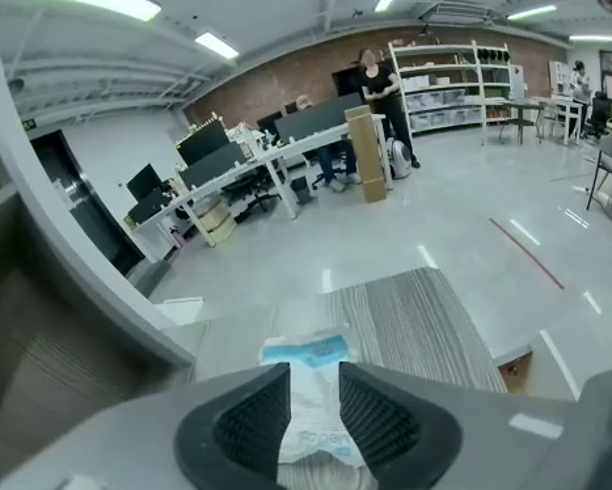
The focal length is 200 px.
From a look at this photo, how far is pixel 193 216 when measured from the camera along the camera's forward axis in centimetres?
237.4

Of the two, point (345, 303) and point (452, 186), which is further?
point (452, 186)

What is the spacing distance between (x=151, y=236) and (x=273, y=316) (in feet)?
11.913

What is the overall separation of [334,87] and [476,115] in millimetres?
3280

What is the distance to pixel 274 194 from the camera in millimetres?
3224

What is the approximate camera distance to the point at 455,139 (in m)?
2.889

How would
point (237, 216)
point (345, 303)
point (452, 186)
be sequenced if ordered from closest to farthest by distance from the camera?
point (345, 303) < point (452, 186) < point (237, 216)

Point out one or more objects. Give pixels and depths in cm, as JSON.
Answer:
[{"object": "packet", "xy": [311, 355], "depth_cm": 17.1}]

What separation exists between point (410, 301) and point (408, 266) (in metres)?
1.079

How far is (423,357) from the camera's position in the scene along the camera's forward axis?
5.20 inches

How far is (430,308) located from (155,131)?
5.067 meters

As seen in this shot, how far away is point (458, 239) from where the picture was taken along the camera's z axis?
44.06 inches

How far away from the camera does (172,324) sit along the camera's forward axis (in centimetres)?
30.5

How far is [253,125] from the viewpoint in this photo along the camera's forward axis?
14.024 ft

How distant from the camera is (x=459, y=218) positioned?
127.2 cm

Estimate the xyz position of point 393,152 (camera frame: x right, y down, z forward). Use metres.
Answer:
(0.994, -1.087, 2.063)

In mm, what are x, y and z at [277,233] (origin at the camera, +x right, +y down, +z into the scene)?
(-319, -125, 2169)
